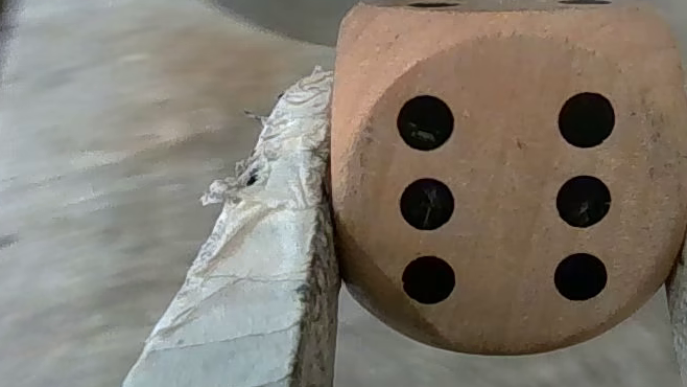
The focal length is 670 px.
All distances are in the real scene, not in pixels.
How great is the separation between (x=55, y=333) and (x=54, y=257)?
11.0 centimetres

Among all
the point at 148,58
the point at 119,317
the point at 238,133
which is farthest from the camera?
the point at 148,58

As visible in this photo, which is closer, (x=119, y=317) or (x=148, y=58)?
(x=119, y=317)

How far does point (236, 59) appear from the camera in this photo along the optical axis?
1.075m

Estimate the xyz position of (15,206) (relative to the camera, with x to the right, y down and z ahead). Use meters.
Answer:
(-0.449, 0.015, 1.000)

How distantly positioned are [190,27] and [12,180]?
352 millimetres

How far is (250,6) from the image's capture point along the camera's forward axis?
3.748ft

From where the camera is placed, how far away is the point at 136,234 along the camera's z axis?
925mm

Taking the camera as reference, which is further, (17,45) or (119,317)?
(17,45)

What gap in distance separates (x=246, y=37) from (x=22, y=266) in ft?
1.501

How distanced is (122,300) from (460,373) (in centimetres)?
42.5

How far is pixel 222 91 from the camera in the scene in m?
1.041

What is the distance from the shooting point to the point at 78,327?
2.845 feet

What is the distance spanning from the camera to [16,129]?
3.573ft

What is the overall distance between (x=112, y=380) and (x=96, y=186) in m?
0.290

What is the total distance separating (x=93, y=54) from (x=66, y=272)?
40.8cm

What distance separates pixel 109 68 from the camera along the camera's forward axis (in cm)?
112.4

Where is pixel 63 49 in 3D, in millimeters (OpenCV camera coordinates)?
(-464, -243, 1176)

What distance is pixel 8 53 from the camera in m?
1.197

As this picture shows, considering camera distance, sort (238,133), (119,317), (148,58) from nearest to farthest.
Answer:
(119,317), (238,133), (148,58)

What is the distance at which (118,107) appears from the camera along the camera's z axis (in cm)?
106.8

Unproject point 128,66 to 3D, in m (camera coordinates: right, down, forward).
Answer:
(-0.340, -0.206, 1.118)
